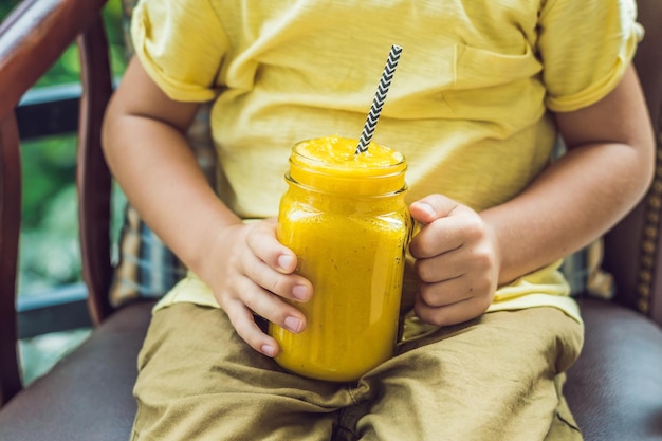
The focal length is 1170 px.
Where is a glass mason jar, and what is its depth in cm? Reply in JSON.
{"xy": [345, 255], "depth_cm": 64.3}
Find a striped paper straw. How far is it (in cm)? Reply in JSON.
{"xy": [379, 99], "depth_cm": 64.0}
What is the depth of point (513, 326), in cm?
72.0
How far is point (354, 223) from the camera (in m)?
0.639
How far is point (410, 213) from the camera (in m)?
0.684
